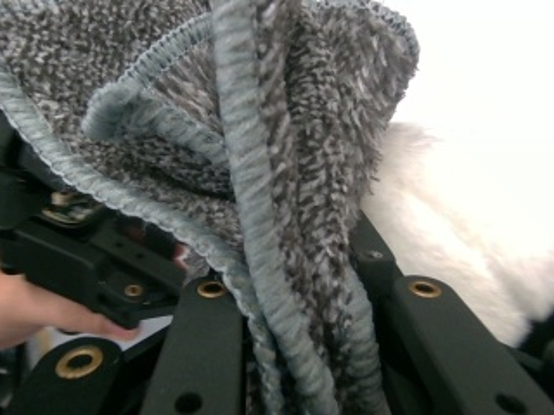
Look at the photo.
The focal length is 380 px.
[request] Estimate the distance from the camera to the shaggy grey cloth at (281, 130).
[reply] About 6.9 centimetres
[request] Estimate the distance from the camera to pixel (255, 194).
[reply] About 6.8 centimetres
[request] Estimate the distance from the camera to pixel (378, 395).
[reply] About 7.2 centimetres
[request] Estimate the distance from the camera to pixel (258, 187).
[reply] About 6.8 centimetres
[request] Estimate the distance from the camera to pixel (343, 286).
[reply] About 7.2 centimetres
[request] Estimate the distance from the camera to pixel (385, 376).
[reply] About 7.2 centimetres
[request] How far into the scene is pixel (160, 217), counting from the camera?
[reply] About 7.6 centimetres
[request] What's the depth of pixel (333, 232) in this frame?
[reply] About 7.4 centimetres
